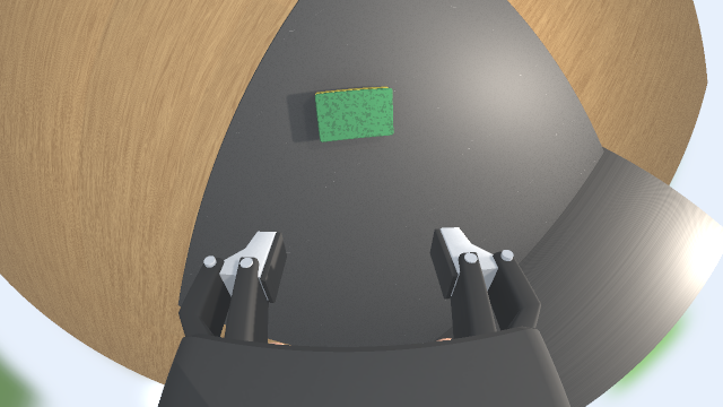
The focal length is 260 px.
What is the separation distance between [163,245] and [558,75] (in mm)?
2013

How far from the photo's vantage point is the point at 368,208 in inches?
17.99

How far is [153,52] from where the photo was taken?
840 mm

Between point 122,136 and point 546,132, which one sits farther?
point 122,136

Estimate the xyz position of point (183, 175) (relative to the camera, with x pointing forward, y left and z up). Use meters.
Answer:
(1.181, 0.944, 0.147)

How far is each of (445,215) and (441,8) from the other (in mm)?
364

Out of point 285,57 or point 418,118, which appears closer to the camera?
point 285,57

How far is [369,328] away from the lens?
25.29 inches

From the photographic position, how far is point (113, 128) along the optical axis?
95.8 centimetres

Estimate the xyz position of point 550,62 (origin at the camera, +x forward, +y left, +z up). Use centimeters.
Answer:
(35.6, -35.4, 26.3)

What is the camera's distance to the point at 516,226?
0.540 m

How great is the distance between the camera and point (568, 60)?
1.119 m

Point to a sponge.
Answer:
(355, 113)

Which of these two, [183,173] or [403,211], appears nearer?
[403,211]

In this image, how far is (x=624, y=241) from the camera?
1.213 feet

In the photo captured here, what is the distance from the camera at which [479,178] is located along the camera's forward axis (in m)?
0.459

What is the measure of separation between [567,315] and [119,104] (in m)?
1.966

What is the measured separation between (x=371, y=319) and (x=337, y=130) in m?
0.477
